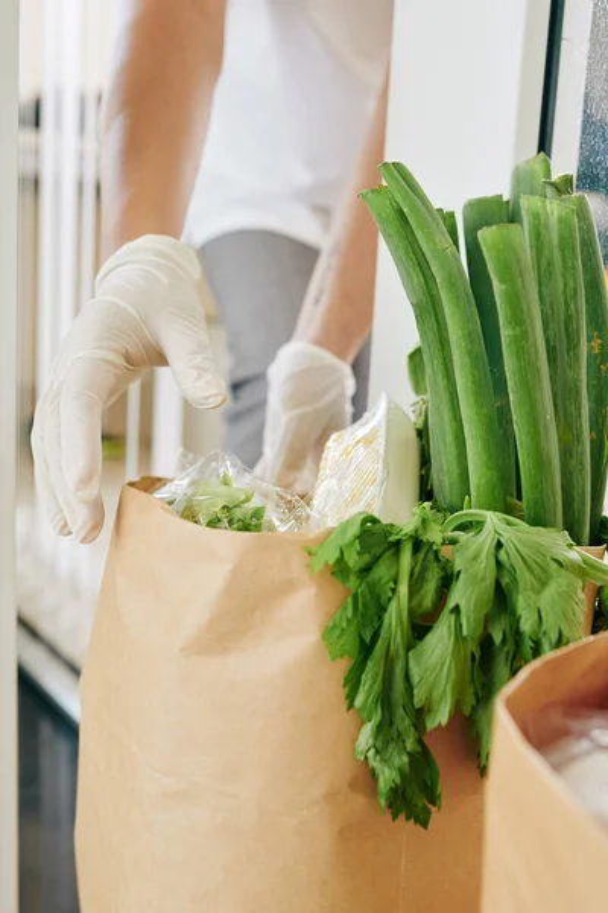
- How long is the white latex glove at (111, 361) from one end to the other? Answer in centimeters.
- 25.5 cm
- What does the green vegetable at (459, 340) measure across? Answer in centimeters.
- 4.1 cm
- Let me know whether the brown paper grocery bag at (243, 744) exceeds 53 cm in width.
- no
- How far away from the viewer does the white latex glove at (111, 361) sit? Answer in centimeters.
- 122.4 cm
